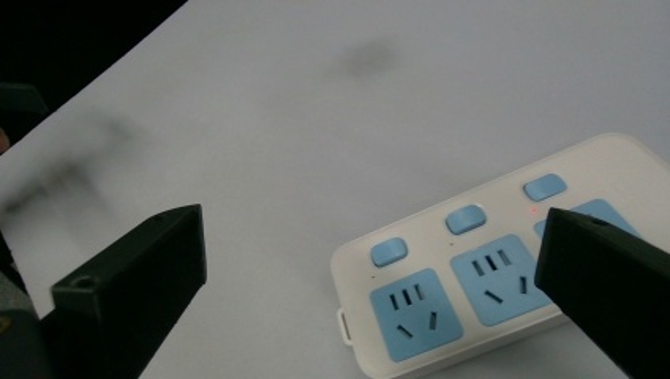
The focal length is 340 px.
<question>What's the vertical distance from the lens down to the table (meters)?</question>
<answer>0.193 m</answer>
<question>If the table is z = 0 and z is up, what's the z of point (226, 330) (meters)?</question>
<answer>0.000 m</answer>
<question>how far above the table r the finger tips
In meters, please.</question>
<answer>0.099 m</answer>
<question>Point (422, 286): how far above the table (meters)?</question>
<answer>0.029 m</answer>
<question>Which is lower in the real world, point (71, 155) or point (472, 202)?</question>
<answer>point (71, 155)</answer>
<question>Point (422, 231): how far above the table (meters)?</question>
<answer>0.028 m</answer>
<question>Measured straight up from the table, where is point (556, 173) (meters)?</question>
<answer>0.028 m</answer>
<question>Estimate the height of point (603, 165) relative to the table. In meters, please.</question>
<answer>0.027 m</answer>
